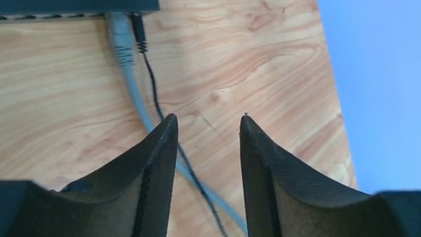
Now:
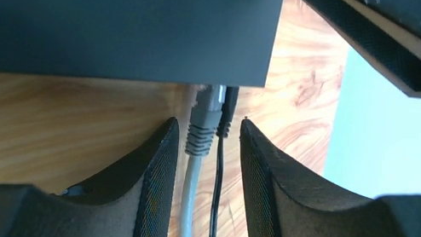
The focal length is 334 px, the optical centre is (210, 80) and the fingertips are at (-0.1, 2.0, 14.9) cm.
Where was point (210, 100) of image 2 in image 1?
[114, 26]
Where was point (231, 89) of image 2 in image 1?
[134, 19]
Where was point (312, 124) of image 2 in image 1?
[288, 45]
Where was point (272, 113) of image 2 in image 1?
[220, 39]
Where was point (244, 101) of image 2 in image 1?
[176, 33]
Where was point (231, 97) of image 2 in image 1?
[137, 24]
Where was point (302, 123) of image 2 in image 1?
[270, 45]
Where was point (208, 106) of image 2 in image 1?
[115, 31]
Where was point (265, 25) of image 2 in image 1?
out of view
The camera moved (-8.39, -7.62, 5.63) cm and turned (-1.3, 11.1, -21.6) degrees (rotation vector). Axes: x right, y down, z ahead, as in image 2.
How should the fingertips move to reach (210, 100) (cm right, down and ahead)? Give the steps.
Match in image 1: (114, 26)
Lens distortion: small
Corrected for the turn = (114, 26) rotated by (1.3, -11.1, 21.6) degrees = (71, -33)
Disparity in x = 71 - 210 = -139 px
Pixels from centre = 71 - 210 = -139 px
Depth = (focal length * move right - pixels from centre * move ahead) / disparity = (334 * (-8.39) - (-139) * 5.63) / (-139) = (-2802.26 - (-782.57)) / (-139) = -2019.69 / (-139) = 14.5 cm
Right of the camera = (x - centre x) * depth / focal length = (210 - 210) * 14.5 / 334 = 0.0 cm
Down from the camera = (y - centre y) * depth / focal length = (100 - 80) * 14.5 / 334 = 0.9 cm
From the fingertips = (right, down, depth) - fingertips = (0.0, 0.9, 14.5) - (-0.1, 2.0, 14.9) = (0.1, -1.1, -0.4) cm
Would the fingertips close on that exact spot? maybe
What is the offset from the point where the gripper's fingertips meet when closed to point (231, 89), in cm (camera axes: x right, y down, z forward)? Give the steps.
Match in image 1: (134, 19)
Lens distortion: small
Corrected for the turn = (134, 19) rotated by (1.3, -11.1, 21.6) degrees = (95, -30)
Disparity in x = 95 - 231 = -136 px
Pixels from centre = 95 - 210 = -115 px
Depth = (focal length * move right - pixels from centre * move ahead) / disparity = (334 * (-8.39) - (-115) * 5.63) / (-136) = (-2802.26 - (-647.45)) / (-136) = -2154.81 / (-136) = 15.8 cm
Right of the camera = (x - centre x) * depth / focal length = (231 - 210) * 15.8 / 334 = 1.0 cm
Down from the camera = (y - centre y) * depth / focal length = (89 - 80) * 15.8 / 334 = 0.4 cm
From the fingertips = (right, down, depth) - fingertips = (1.0, 0.4, 15.8) - (-0.1, 2.0, 14.9) = (1.1, -1.6, 0.9) cm
Would the fingertips close on that exact spot? no
